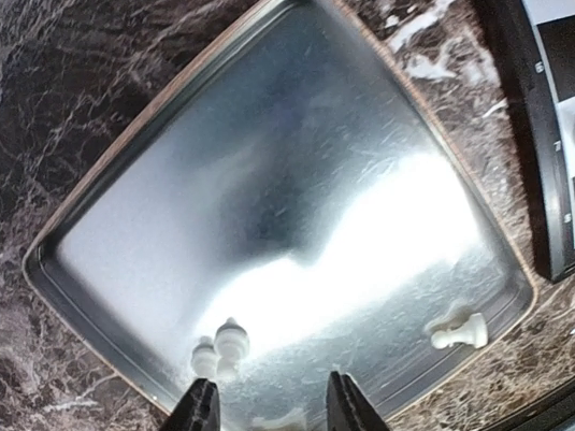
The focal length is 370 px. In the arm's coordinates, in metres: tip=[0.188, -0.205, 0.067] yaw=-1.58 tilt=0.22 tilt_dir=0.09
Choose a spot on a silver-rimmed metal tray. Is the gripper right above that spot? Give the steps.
Silver-rimmed metal tray: at (145, 196)
Where the gripper would land: (275, 302)
Offset right in the image: about -0.050 m
Offset up in the image: about 0.045 m
Image right, in the arm's axes = (cos(yaw), sin(yaw)) = (cos(-1.58), sin(-1.58)) = (-0.009, -1.000)
Image up, in the arm's axes = (-sin(yaw), cos(yaw)) = (1.000, -0.009)
Move = offset right * image right + offset up * image up = -0.050 * (-0.009, -1.000) + 0.045 * (1.000, -0.009) = (0.045, 0.050) m
New position = tip + move = (0.188, -0.205) + (0.045, 0.050) = (0.233, -0.155) m
Length of the move = sqrt(0.045^2 + 0.050^2) = 0.067 m
Lined up (within 0.02 m)? 0.067 >= 0.02, so no
